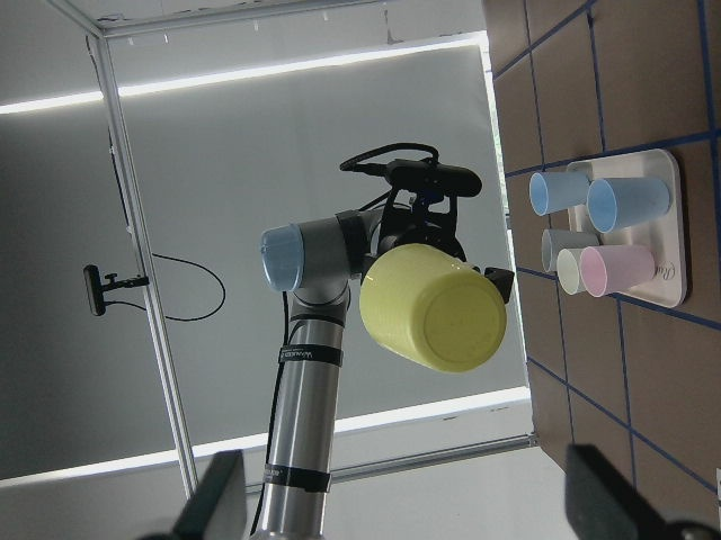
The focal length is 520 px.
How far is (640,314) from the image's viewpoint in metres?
0.823

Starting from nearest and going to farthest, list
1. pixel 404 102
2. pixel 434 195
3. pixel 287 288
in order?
pixel 434 195
pixel 287 288
pixel 404 102

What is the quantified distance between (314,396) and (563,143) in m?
0.681

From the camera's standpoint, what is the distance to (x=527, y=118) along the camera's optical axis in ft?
3.680

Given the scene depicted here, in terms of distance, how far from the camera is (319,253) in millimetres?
605

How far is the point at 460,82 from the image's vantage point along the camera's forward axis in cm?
189.0

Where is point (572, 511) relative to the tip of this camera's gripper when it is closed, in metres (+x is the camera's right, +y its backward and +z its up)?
(0.045, 0.018, -0.008)

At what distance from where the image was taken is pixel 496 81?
1.264 metres

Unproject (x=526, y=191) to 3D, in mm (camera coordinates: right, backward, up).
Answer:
(372, -1192, 178)

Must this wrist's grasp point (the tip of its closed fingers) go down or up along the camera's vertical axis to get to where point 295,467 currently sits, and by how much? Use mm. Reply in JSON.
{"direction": "down", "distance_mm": 170}

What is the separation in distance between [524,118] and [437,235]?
74.3 centimetres

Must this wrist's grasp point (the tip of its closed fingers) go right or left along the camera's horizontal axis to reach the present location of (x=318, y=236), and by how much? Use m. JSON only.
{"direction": "left", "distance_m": 0.064}

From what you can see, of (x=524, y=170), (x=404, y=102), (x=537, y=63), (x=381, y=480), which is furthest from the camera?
(x=381, y=480)

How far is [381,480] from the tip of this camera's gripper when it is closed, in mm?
2252

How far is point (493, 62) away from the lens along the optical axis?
1261mm

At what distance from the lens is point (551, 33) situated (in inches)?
37.67

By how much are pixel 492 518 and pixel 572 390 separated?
1.424 m

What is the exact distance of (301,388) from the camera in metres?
0.632

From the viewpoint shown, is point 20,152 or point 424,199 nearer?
point 424,199

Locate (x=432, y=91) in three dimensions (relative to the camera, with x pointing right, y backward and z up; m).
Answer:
(0.250, -1.896, 0.647)

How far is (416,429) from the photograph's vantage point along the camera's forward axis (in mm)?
2113

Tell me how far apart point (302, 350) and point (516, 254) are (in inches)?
32.63

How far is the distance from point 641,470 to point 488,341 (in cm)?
69.8

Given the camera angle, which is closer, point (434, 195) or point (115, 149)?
point (434, 195)

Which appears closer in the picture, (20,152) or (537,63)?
(537,63)

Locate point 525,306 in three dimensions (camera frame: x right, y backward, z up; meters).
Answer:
(0.409, -1.317, -0.092)

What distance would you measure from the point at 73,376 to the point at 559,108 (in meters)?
2.099
